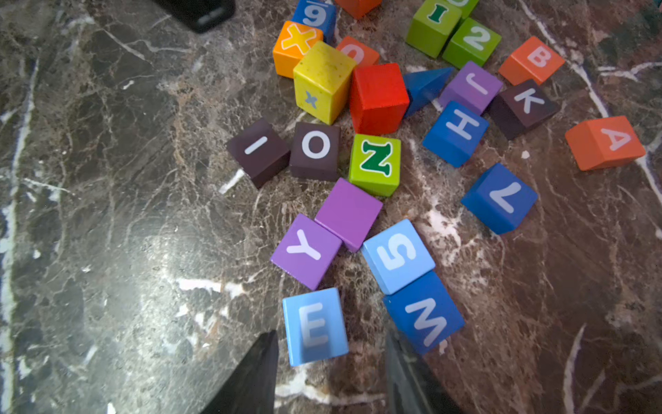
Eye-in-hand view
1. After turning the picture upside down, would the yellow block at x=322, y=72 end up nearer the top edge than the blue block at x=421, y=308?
no
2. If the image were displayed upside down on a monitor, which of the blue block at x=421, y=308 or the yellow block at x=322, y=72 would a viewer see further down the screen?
the yellow block
